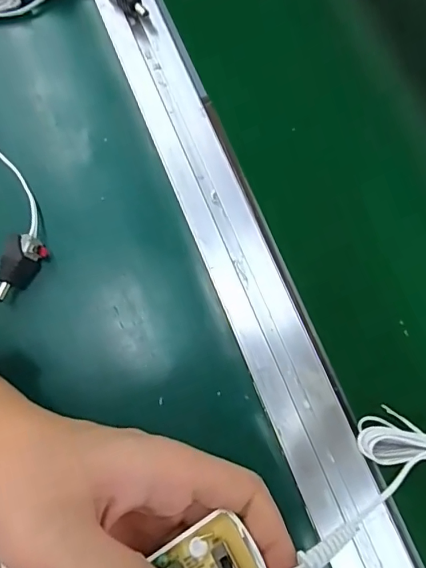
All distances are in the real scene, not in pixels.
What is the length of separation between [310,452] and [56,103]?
10.55 inches

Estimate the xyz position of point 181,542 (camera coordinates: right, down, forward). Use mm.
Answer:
(-13, 107, 199)

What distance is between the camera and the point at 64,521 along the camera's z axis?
0.175 meters

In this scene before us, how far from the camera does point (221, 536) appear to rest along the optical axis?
19.9 cm

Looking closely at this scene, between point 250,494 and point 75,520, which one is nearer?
point 75,520

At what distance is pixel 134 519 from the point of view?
209 millimetres

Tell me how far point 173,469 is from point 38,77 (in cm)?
26.1

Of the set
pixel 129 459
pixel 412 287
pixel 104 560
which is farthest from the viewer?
pixel 412 287

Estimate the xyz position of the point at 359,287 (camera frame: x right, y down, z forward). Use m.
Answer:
(0.166, 0.004, 0.511)

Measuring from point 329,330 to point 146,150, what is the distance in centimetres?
31.5

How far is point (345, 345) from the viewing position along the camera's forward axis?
0.520 m

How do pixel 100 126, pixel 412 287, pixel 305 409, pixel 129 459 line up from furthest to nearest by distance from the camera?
pixel 412 287 → pixel 100 126 → pixel 305 409 → pixel 129 459

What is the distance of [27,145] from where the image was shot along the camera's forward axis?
297 mm

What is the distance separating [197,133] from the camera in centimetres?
29.8

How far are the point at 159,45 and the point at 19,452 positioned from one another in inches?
10.75

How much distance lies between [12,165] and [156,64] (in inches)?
4.71

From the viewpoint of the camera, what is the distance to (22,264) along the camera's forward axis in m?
0.269

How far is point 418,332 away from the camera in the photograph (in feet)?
1.661

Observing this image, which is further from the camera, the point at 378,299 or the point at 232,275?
the point at 378,299

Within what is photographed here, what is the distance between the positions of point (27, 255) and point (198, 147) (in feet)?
0.411

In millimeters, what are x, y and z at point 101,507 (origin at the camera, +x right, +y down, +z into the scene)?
(-43, 87, 188)

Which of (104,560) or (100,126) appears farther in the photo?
(100,126)

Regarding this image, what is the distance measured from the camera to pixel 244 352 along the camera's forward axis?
10.83 inches
